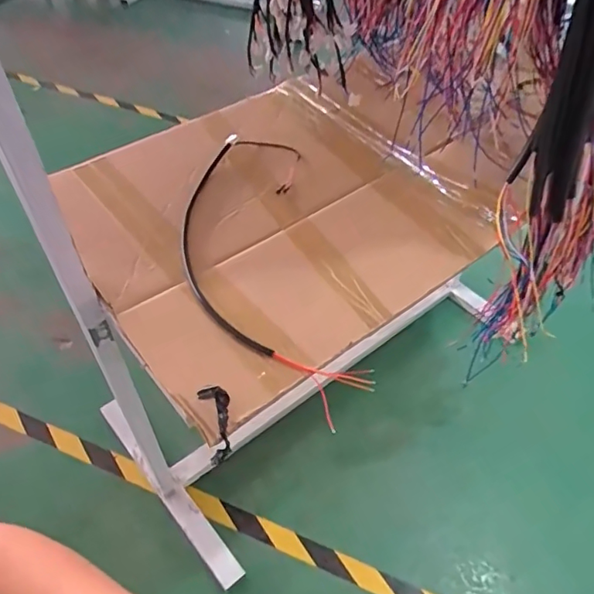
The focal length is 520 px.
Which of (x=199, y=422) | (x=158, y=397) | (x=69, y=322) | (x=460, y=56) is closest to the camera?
(x=199, y=422)

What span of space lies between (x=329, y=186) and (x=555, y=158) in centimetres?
30.0

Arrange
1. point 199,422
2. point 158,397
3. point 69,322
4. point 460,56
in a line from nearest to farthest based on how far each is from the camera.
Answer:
point 199,422 → point 460,56 → point 158,397 → point 69,322

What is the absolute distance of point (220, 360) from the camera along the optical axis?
1.828 ft

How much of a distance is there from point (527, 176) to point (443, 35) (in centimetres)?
21.6

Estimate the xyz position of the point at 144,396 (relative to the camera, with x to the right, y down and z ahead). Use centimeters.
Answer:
(-29.5, 19.2, 98.9)

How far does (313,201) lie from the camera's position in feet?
2.459

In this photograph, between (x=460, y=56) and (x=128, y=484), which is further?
(x=128, y=484)

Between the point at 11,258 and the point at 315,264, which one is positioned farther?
the point at 11,258

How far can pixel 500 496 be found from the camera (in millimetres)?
1082

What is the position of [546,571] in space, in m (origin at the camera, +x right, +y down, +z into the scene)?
(0.489, 0.538, 1.007)

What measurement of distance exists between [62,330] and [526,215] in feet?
3.485

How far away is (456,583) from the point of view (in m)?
1.004

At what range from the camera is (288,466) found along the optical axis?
3.565 feet

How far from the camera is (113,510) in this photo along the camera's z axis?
1.020 m

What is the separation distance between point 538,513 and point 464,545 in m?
0.166

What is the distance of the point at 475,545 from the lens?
1.045 m

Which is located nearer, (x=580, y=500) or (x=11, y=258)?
(x=580, y=500)

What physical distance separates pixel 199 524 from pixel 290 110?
0.783m

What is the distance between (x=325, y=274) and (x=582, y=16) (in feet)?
1.308

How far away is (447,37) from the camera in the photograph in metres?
0.631

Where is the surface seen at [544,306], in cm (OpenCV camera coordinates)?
(44.5, 1.8, 93.6)

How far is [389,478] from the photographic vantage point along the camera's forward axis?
3.636 feet
